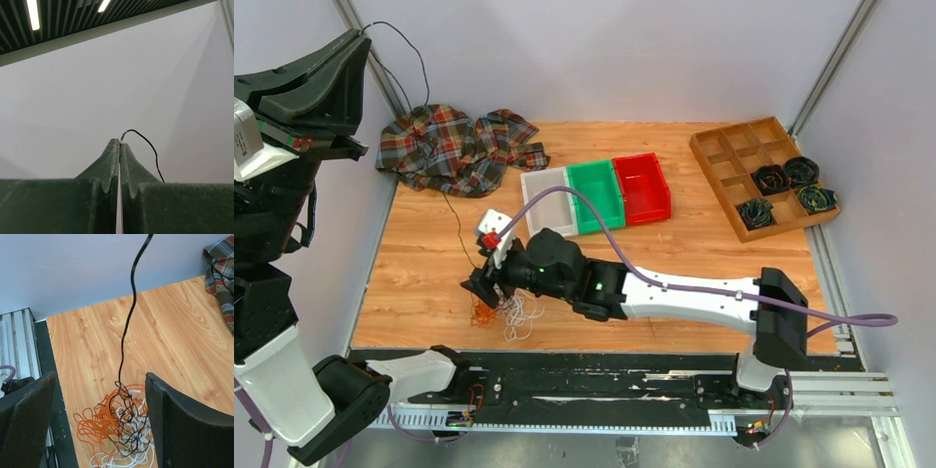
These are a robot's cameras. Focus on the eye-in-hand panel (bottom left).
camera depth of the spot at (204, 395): 42.8 cm
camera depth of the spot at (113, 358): 47.4 cm
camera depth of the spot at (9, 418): 7.7 cm
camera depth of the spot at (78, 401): 42.2 cm
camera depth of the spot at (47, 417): 12.5 cm
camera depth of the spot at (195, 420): 6.6 cm
